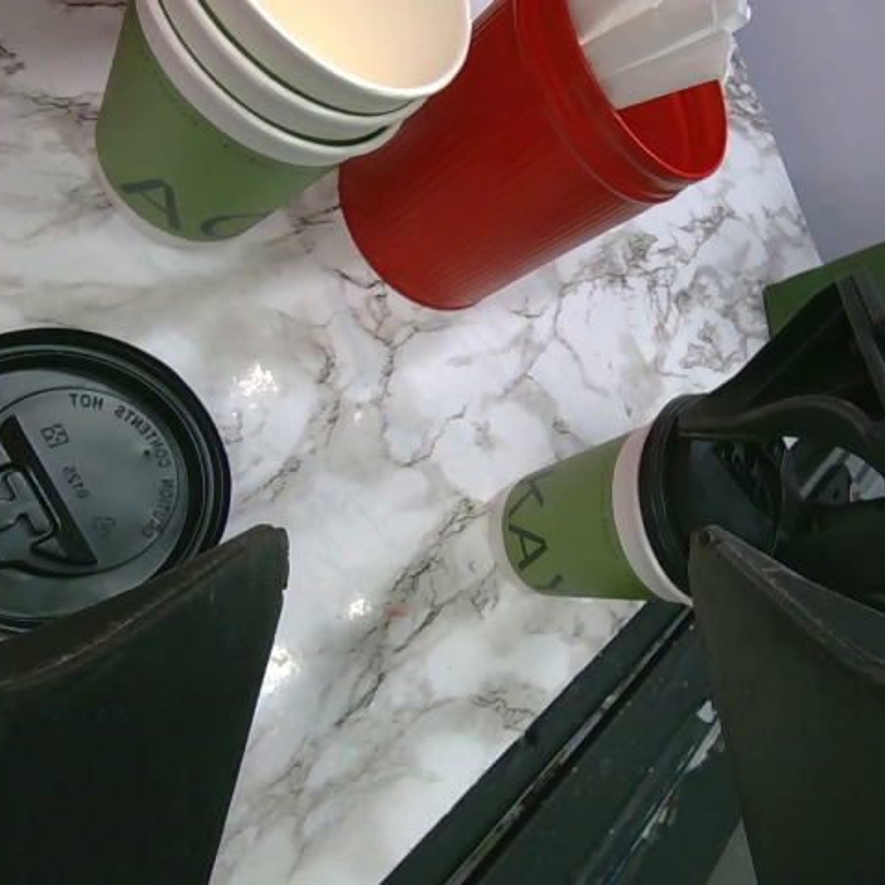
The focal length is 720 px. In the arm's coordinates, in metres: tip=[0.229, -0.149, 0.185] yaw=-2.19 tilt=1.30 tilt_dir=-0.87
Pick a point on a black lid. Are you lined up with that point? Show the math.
Black lid: pixel (74, 461)
Going straight down, the gripper lands at: (195, 610)
Gap right in the picture ≈ -0.055 m
Gap up in the picture ≈ 0.037 m
Picture right, in the arm's axes = (cos(yaw), sin(yaw)) = (cos(-2.19), sin(-2.19)) = (-0.580, -0.814)
Picture up, in the arm's axes = (-sin(yaw), cos(yaw)) = (0.814, -0.580)
Move = gap right * picture right + gap up * picture up = -0.055 * (-0.580, -0.814) + 0.037 * (0.814, -0.580) = (0.062, 0.023) m
Goal = tip + move = (0.229, -0.149) + (0.062, 0.023) = (0.291, -0.126) m
Distance to move = sqrt(0.062^2 + 0.023^2) = 0.066 m
Lined up (within 0.02 m)? 0.066 >= 0.02, so no
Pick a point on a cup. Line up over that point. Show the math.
Cup: pixel (198, 170)
Going straight down, the gripper lands at: (195, 610)
Gap right in the picture ≈ -0.042 m
Gap up in the picture ≈ 0.133 m
Picture right, in the arm's axes = (cos(yaw), sin(yaw)) = (cos(-2.19), sin(-2.19)) = (-0.580, -0.814)
Picture up, in the arm's axes = (-sin(yaw), cos(yaw)) = (0.814, -0.580)
Move = gap right * picture right + gap up * picture up = -0.042 * (-0.580, -0.814) + 0.133 * (0.814, -0.580) = (0.133, -0.043) m
Goal = tip + move = (0.229, -0.149) + (0.133, -0.043) = (0.362, -0.192) m
Distance to move = sqrt(0.133^2 + (-0.043)^2) = 0.140 m
Lined up to begin with (within 0.02 m)? 0.140 >= 0.02, so no
